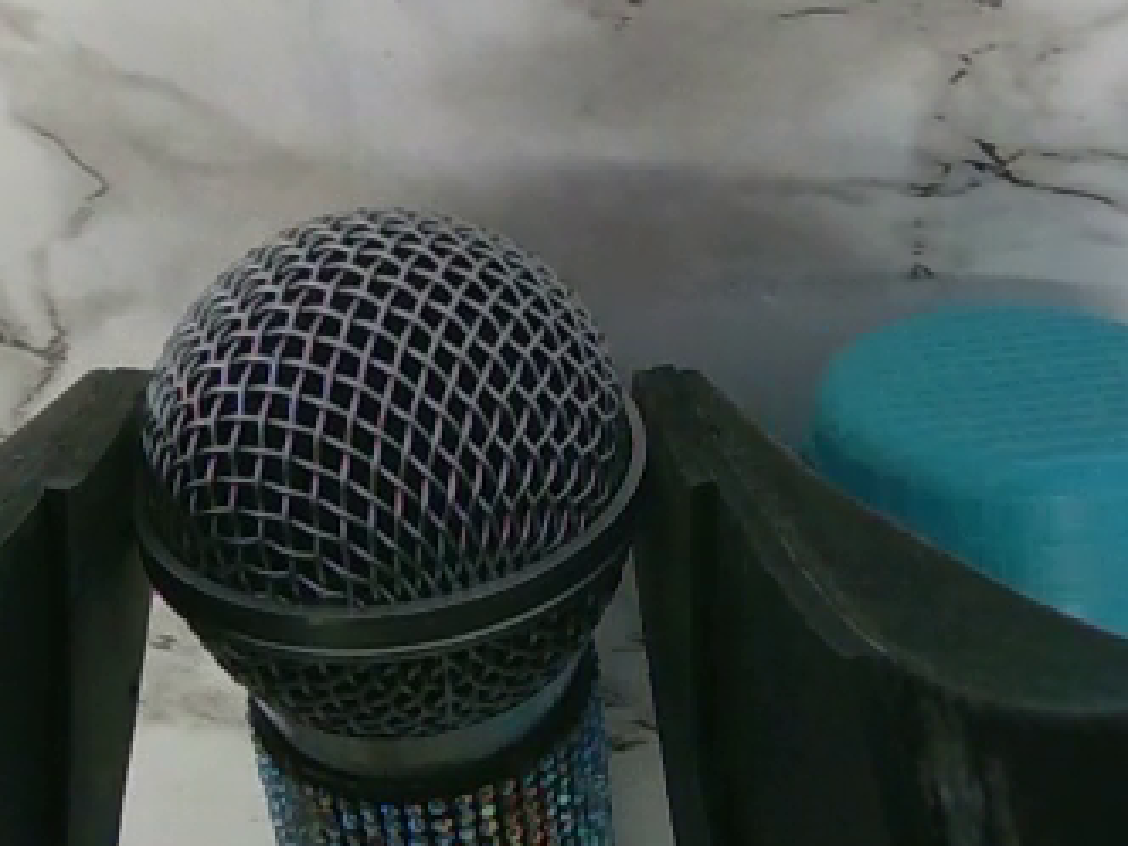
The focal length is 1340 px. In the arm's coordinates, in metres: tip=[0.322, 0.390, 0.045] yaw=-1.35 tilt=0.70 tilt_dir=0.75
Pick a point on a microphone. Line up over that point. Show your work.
Microphone: at (392, 436)
Spot straight below the gripper: (487, 333)
Offset right in the picture ≈ 0.014 m, ignoring height (the point only appears left of the landing spot because of the viewpoint)
Offset up in the picture ≈ 0.012 m, ignoring height (the point only appears below the landing spot because of the viewpoint)
Picture right, in the arm's axes = (cos(yaw), sin(yaw)) = (cos(-1.35), sin(-1.35)) = (0.219, -0.976)
Picture up, in the arm's axes = (-sin(yaw), cos(yaw)) = (0.976, 0.219)
Move = offset right * picture right + offset up * picture up = 0.014 * (0.219, -0.976) + 0.012 * (0.976, 0.219) = (0.015, -0.011) m
New position = tip + move = (0.322, 0.390) + (0.015, -0.011) = (0.337, 0.379) m
Distance to move = sqrt(0.015^2 + (-0.011)^2) = 0.019 m
Lined up already (within 0.02 m)? 0.019 < 0.02, so yes
